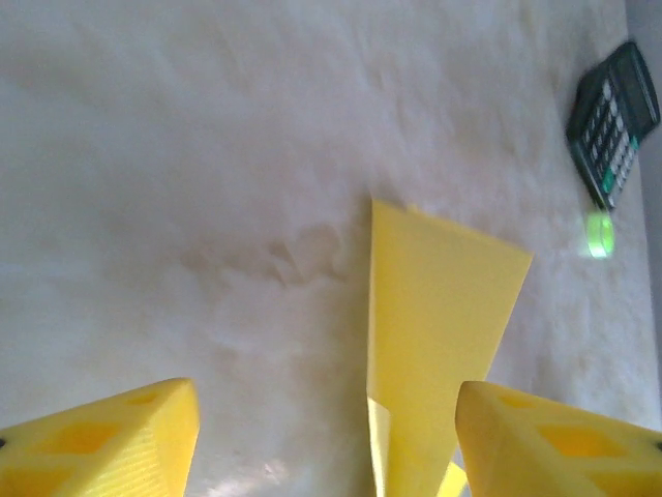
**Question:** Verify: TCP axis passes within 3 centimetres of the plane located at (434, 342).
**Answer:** no

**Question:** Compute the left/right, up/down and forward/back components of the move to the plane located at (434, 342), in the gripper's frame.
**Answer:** 4.5 centimetres to the right, 3.7 centimetres down and 6.8 centimetres forward

